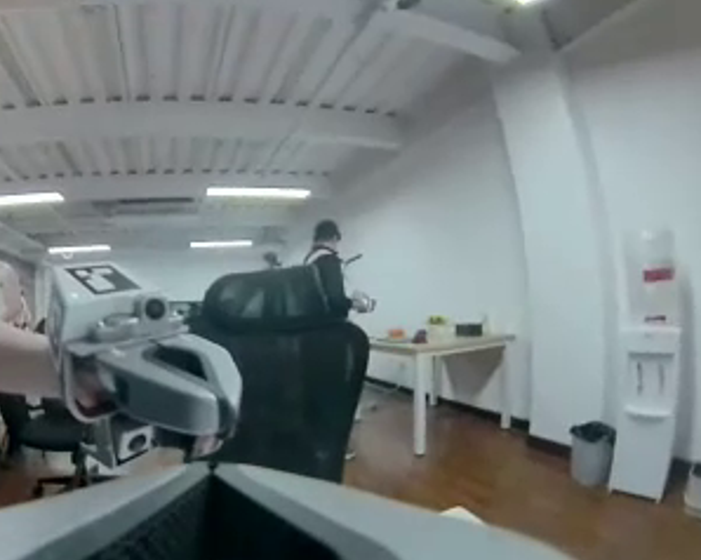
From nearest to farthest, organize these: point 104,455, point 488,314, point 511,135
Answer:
point 104,455 → point 511,135 → point 488,314

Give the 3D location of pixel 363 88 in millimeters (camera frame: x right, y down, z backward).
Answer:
(175, -1553, -2829)

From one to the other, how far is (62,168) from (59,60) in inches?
69.39

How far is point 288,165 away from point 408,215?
1.577m

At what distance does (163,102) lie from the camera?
2435mm

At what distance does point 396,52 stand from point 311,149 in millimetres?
1515

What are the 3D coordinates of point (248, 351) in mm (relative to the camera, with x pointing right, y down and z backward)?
(-233, 169, -798)

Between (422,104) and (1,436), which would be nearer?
(1,436)

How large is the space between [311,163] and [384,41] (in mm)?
1986

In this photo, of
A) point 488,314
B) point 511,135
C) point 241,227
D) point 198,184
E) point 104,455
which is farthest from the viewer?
point 241,227

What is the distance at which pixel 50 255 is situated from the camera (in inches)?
138.79

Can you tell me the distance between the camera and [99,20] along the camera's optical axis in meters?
1.494

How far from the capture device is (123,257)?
3.872m

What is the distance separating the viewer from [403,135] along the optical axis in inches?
132.59

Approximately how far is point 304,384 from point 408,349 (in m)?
1.618

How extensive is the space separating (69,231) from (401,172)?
13.335ft

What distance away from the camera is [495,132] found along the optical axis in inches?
100.81

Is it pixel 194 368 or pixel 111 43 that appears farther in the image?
pixel 111 43

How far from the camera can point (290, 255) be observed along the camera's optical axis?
468.8cm

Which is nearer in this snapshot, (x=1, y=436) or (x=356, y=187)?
(x=1, y=436)

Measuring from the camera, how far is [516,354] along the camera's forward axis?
2.516m

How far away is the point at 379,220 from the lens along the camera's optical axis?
384.0 cm

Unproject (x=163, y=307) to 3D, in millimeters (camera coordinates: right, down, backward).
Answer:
(-138, 20, -240)
